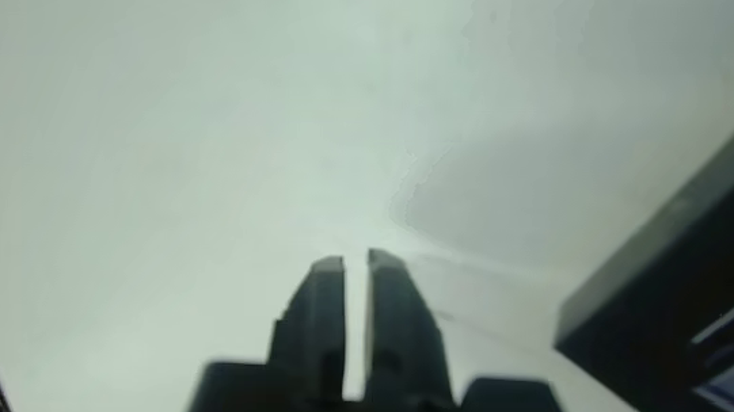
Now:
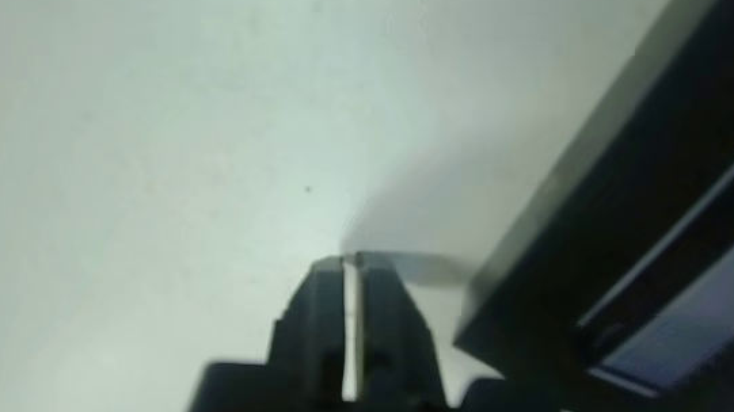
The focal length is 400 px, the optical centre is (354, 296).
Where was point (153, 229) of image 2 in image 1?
[288, 219]
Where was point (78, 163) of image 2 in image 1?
[237, 155]
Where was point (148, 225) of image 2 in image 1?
[284, 215]
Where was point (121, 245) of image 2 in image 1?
[253, 230]
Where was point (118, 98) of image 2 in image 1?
[291, 105]
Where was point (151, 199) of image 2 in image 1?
[294, 193]
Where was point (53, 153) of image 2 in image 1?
[218, 144]
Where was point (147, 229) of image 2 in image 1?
[282, 218]
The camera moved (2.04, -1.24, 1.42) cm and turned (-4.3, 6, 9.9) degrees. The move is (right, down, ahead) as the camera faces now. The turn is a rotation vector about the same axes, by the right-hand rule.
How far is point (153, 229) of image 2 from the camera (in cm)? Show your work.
Match in image 1: (288, 219)
Lens distortion: small
Without the rotation = (288, 219) rotated by (4.3, -6, -9.9) degrees = (227, 202)
Shift in x = 227 - 153 = 74 px
Pixels from centre = 227 - 354 = -127 px
Depth = (focal length * move right - pixels from centre * move ahead) / shift = (400 * 2.04 - (-127) * 1.42) / 74 = (816 - (-180.34)) / 74 = 996.34 / 74 = 13.5 cm
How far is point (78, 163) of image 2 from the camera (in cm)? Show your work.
Match in image 1: (237, 155)
Lens distortion: small
Without the rotation = (237, 155) rotated by (4.3, -6, -9.9) degrees = (159, 142)
Shift in x = 159 - 78 = 81 px
Pixels from centre = 159 - 354 = -195 px
Depth = (focal length * move right - pixels from centre * move ahead) / shift = (400 * 2.04 - (-195) * 1.42) / 81 = (816 - (-276.9)) / 81 = 1092.9 / 81 = 13.5 cm
